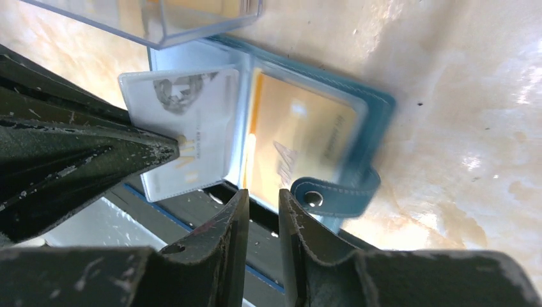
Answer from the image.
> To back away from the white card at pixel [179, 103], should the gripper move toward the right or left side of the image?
right
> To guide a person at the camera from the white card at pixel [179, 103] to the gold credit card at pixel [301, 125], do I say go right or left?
right
